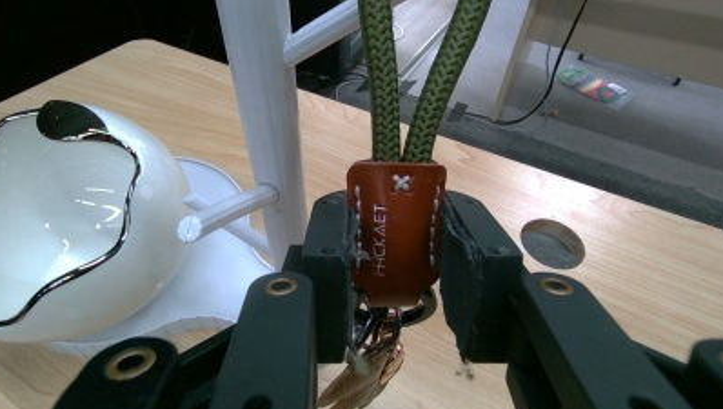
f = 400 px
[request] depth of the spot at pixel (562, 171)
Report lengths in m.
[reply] 1.298
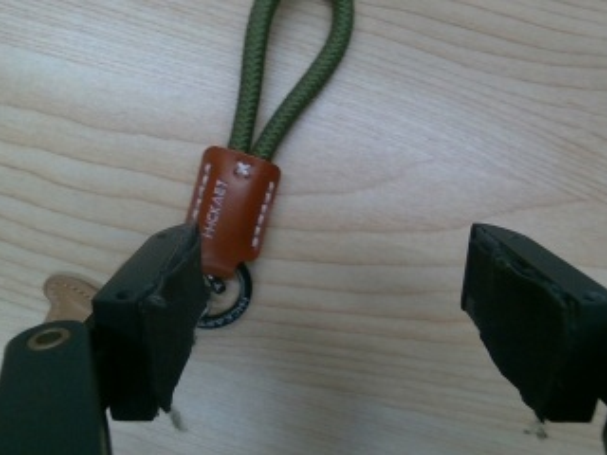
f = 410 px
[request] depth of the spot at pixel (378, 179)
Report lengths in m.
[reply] 0.140
